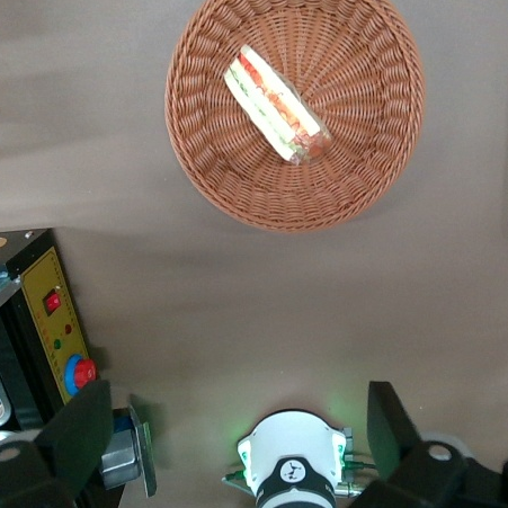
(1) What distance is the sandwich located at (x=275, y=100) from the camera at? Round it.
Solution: 46 cm
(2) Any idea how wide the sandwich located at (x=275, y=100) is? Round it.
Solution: 6 cm
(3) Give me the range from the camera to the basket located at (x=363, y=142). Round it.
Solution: 55 cm
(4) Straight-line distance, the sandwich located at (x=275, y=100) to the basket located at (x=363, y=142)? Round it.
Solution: 14 cm
